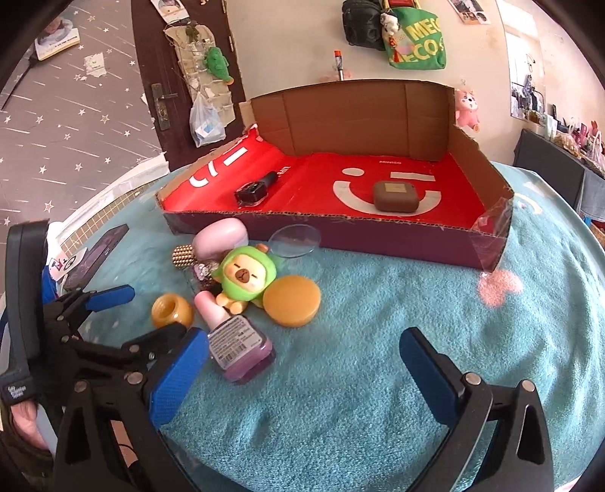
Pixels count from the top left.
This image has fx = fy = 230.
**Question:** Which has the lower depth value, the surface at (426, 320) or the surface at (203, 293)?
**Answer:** Closer: the surface at (426, 320)

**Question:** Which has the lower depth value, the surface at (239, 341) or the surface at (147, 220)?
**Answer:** Closer: the surface at (239, 341)

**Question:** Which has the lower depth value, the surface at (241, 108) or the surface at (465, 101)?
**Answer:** Closer: the surface at (241, 108)

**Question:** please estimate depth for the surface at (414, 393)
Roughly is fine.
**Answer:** Depth: 0.10 meters.

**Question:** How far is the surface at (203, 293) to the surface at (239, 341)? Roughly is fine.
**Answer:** About 0.06 meters, straight-line.

